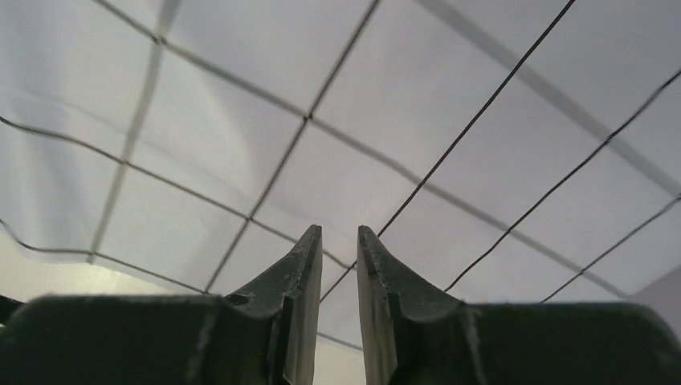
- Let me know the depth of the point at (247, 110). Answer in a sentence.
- The distance from the camera to the point at (247, 110) is 0.192 m.
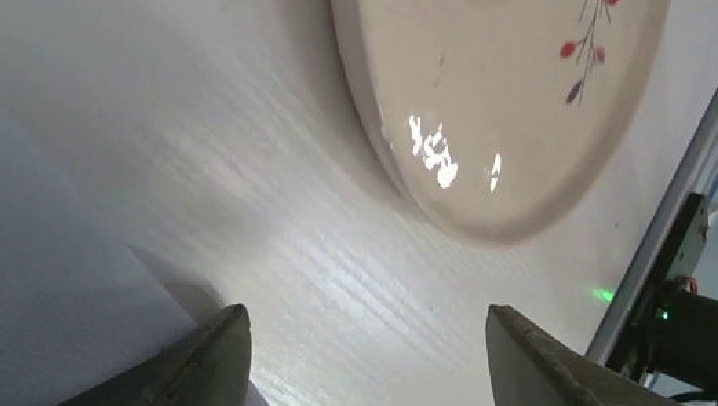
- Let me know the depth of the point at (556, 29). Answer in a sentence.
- The distance from the camera to the point at (556, 29) is 0.220 m.
